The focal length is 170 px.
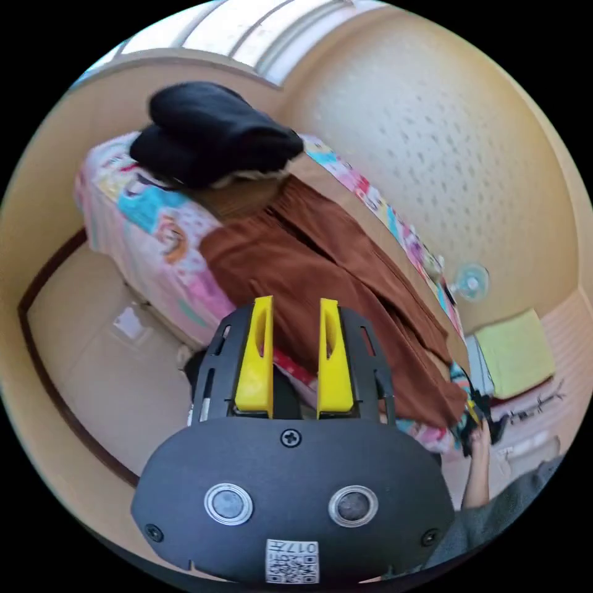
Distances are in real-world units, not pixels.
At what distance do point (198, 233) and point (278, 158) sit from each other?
1.033 feet

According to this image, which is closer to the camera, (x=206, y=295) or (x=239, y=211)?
(x=206, y=295)

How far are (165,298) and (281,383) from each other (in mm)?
278

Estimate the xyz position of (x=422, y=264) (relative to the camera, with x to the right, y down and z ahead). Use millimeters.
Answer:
(1009, -307, 1183)

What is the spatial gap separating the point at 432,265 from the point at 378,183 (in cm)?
93.4

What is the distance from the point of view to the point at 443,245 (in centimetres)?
142.4

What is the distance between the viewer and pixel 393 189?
4.367 ft

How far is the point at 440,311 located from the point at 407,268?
0.494 m

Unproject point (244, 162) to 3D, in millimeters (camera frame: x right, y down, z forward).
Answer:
(-111, -288, 280)

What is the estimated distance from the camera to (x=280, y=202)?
15.71 inches

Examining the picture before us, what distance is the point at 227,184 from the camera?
337 mm

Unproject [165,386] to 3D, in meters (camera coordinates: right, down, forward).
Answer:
(-0.592, 0.373, 0.592)

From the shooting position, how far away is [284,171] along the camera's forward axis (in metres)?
0.524

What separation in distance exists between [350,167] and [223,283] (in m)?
1.709

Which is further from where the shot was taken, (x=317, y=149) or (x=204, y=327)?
(x=317, y=149)

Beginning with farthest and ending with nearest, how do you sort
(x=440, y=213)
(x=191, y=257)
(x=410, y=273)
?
(x=440, y=213) → (x=410, y=273) → (x=191, y=257)

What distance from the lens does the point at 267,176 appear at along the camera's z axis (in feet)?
1.435

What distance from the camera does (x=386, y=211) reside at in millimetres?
1228

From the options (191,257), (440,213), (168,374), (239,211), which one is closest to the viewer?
(191,257)

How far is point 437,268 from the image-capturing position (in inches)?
45.66

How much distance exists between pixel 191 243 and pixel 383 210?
4.669ft

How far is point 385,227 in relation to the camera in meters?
0.960

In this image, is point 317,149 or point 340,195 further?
point 317,149
